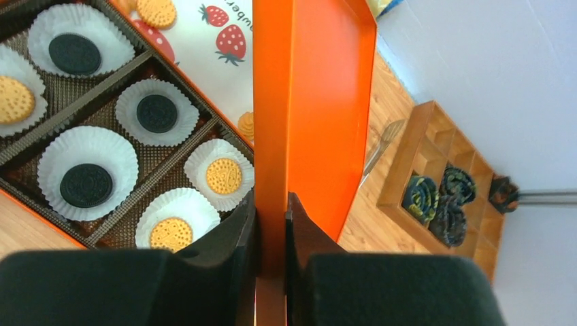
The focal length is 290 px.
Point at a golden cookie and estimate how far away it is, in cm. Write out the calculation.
Location: (223, 171)
Opposite edges: (205, 176), (241, 176)
Size in pixels = 241 - 205 = 36 px
Real size ≈ 4.7 cm
Distance = focal length · real size / size in pixels = 290 · 4.7 / 36 = 37.9 cm
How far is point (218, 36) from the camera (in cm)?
42.3
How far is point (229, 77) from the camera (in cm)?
42.4
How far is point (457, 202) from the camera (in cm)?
56.8
